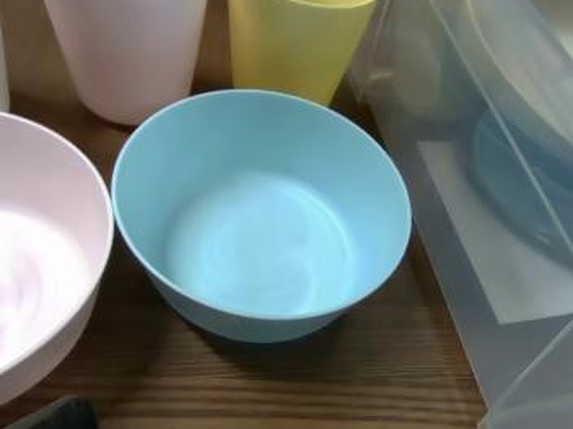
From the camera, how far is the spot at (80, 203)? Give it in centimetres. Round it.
about 22 cm
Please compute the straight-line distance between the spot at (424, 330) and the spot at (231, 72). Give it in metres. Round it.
about 0.19 m
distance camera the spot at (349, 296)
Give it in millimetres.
about 236 mm
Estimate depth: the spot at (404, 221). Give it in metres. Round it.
about 0.22 m
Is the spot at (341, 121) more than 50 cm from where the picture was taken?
no
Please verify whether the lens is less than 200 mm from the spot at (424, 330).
no
